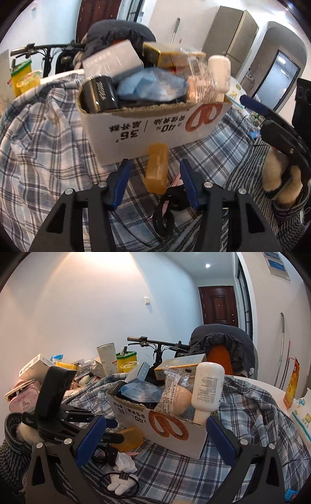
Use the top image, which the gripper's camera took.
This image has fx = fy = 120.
Input: Who's closer to the camera, the amber case located at [157, 168] or the spot at pixel [73, 121]?
Output: The amber case located at [157, 168]
Input: Which is closest to the camera between the spot at pixel [196, 193] and the spot at pixel [153, 129]?
Output: The spot at pixel [196, 193]
Input: Compute the depth of the spot at pixel [192, 37] in camera coordinates. I need it in centimetres.
Output: Around 124.2cm
Input: Which is closer to where the photo was taken from, the spot at pixel [117, 103] or the spot at pixel [134, 128]?
Output: The spot at pixel [117, 103]
Input: The spot at pixel [78, 56] — depth? I need it in centimetres.
Output: Around 46.8cm
Input: Estimate the real-world distance between the spot at pixel [192, 37] and the amber case located at [157, 168]. I need it in centimetres.
Output: Around 184.5cm
